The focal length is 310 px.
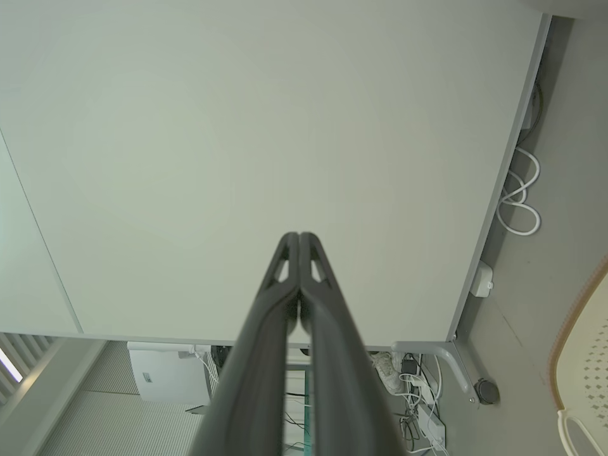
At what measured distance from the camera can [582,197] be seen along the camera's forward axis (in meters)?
0.56

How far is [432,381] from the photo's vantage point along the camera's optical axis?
1244 mm

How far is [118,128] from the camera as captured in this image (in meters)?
0.66

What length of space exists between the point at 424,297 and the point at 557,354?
45.3cm

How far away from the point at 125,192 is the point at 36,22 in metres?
0.37

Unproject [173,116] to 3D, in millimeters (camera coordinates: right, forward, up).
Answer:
(-281, 651, 238)

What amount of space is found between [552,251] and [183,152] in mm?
824

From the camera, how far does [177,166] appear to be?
703mm

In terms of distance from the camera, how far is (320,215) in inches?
29.91

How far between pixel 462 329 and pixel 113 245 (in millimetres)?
1093

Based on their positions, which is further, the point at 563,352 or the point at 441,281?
the point at 441,281

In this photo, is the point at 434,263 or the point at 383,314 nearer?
the point at 434,263

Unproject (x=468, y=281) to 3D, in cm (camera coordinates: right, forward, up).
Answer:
(45.2, 84.5, -14.7)

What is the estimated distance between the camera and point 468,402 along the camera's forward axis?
37.88 inches

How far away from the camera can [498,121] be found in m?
0.64

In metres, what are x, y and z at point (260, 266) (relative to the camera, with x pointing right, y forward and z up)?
(-0.119, 0.834, -0.103)

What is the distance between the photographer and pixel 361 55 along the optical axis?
0.59 m

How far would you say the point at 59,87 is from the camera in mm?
620

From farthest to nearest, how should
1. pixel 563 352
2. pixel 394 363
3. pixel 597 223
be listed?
pixel 394 363
pixel 597 223
pixel 563 352

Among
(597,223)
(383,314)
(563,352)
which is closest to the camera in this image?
(563,352)

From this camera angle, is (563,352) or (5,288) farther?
(5,288)

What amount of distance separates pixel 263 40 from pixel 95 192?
53.2 cm

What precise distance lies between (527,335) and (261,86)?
818mm
